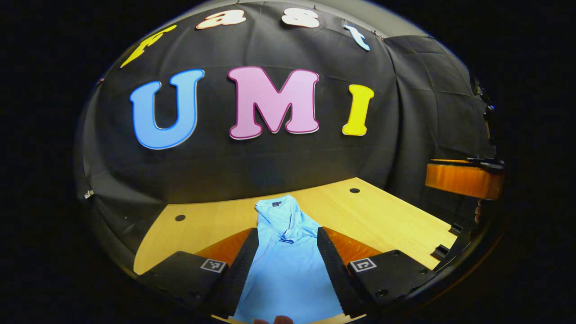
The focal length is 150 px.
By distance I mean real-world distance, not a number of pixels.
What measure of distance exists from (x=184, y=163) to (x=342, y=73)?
79.5 cm

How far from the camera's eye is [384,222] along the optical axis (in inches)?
16.38

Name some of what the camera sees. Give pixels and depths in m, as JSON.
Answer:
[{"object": "counter", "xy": [382, 220], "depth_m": 0.427}]

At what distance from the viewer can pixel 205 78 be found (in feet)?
1.159

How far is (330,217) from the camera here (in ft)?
1.594

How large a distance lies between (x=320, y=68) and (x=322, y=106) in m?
0.200

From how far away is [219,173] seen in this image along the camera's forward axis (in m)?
0.527

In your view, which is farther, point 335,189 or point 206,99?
point 335,189

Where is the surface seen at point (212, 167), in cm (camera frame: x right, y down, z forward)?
(-29.1, 0.7, 50.5)

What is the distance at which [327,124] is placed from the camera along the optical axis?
58.2 centimetres

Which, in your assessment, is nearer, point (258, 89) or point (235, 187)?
point (258, 89)

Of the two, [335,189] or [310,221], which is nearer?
[310,221]

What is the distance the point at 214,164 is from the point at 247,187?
18.6 cm

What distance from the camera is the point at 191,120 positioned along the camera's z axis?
15.60 inches

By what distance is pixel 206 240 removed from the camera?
0.361m

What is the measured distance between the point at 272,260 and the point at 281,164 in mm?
416

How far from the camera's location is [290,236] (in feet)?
1.249

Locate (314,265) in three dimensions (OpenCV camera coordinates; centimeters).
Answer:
(6.7, 28.1, 27.2)
